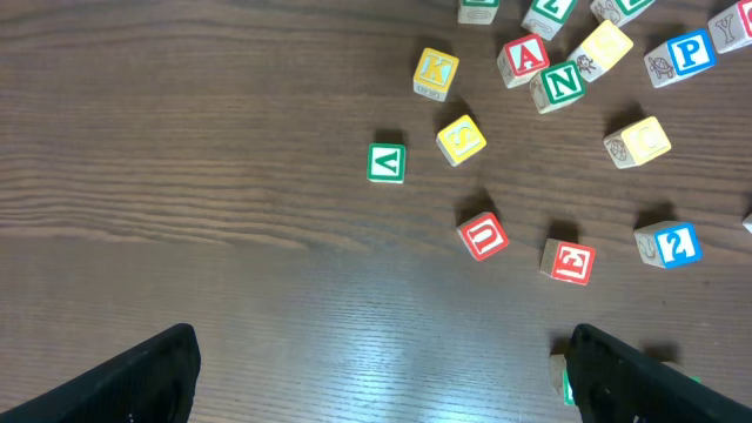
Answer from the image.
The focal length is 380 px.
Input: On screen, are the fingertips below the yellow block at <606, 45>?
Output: Yes
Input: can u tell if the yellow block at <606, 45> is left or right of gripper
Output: Right
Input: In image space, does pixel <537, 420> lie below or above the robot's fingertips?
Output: Below
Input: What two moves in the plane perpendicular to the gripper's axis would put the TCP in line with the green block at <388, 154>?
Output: 0.8 cm right, then 2.5 cm down
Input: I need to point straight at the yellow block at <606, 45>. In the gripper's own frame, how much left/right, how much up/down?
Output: 18.1 cm right, then 5.9 cm up
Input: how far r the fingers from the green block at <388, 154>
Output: 23.7 cm
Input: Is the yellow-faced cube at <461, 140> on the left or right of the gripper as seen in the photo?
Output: Right
